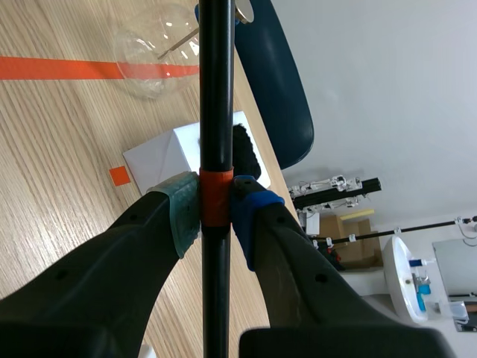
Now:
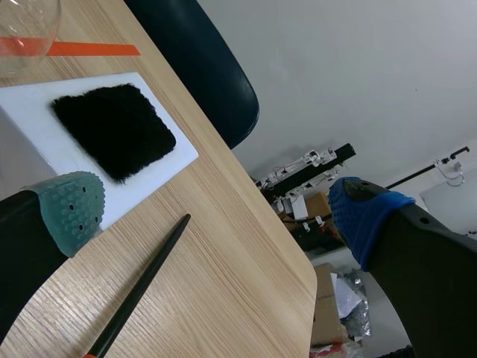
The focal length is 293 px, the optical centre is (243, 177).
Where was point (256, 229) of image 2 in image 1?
hidden
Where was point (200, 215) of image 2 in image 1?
hidden
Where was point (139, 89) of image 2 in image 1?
[245, 129]
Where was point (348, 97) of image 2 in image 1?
[389, 136]
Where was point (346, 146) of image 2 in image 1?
[374, 180]
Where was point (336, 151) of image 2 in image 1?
[363, 182]
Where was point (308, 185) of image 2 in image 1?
[327, 206]
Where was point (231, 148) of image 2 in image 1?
[281, 168]
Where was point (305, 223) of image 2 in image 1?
[314, 240]
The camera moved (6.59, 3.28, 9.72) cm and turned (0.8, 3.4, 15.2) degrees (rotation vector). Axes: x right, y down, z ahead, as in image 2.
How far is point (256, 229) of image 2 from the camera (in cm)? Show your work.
Match in image 1: hidden, so can't triangulate
Estimated depth ≈ 50.4 cm
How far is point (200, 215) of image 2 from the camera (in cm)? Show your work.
Match in image 1: hidden, so can't triangulate
Estimated depth ≈ 40.5 cm
